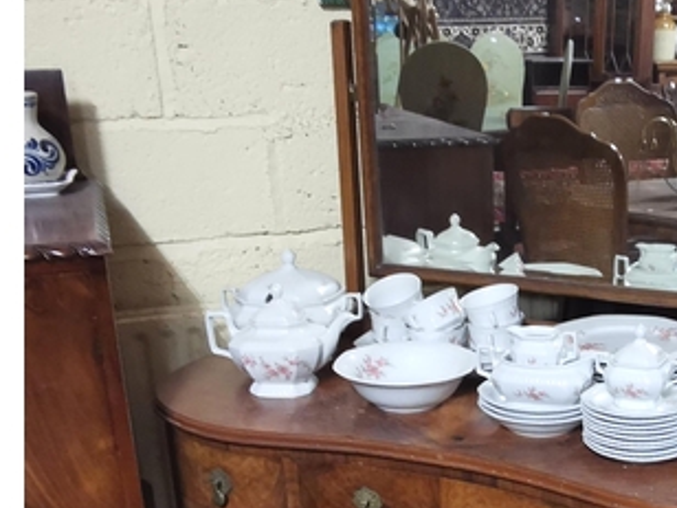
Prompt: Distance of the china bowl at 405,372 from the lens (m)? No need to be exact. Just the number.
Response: 2.5

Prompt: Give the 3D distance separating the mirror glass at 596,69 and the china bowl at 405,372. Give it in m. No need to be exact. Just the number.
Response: 0.6

